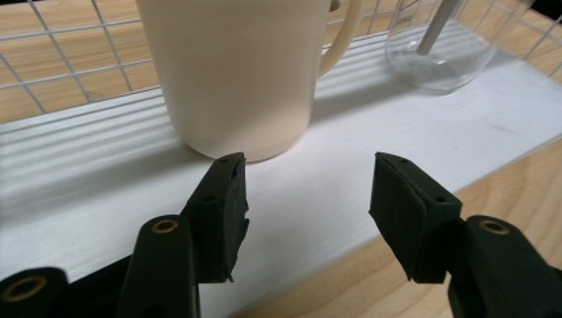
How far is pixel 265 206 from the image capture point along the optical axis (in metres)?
0.149

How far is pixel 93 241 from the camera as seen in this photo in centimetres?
13.1

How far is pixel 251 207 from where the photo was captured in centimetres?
14.8

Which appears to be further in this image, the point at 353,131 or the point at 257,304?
the point at 353,131

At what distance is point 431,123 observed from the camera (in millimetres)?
195

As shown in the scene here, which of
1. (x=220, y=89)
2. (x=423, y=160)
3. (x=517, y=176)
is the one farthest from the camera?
(x=517, y=176)

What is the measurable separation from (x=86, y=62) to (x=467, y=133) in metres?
0.290

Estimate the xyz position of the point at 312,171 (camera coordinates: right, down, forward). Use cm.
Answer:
(1.8, 0.7, 16.4)

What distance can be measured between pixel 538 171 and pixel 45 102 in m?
0.349

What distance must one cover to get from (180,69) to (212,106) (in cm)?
2.1

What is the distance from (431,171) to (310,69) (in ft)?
0.317

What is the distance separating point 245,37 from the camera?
10.6cm

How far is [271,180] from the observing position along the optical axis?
158 mm

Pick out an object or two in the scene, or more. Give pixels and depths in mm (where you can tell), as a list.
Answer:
- clear glass (449, 45)
- cream mug (239, 73): 118 mm

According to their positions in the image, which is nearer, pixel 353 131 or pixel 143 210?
pixel 143 210

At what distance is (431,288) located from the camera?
14.7cm

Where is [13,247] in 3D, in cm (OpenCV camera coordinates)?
(-11.9, 3.9, 12.7)

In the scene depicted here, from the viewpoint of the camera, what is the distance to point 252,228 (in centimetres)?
14.2
